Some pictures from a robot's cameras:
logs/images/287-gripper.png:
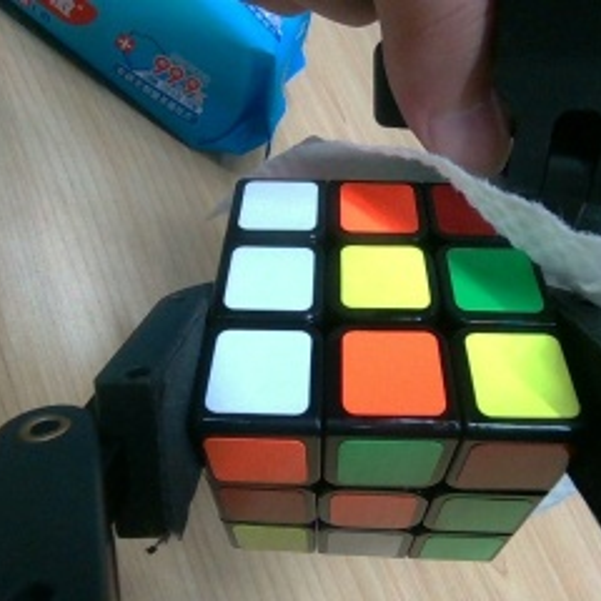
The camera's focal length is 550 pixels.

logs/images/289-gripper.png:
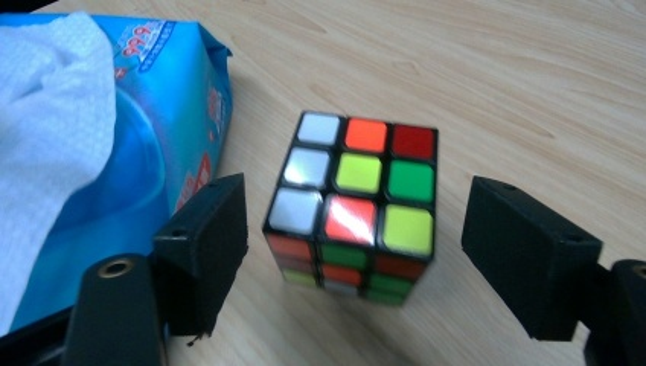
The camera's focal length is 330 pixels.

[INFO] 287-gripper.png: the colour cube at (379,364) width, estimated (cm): 5.6
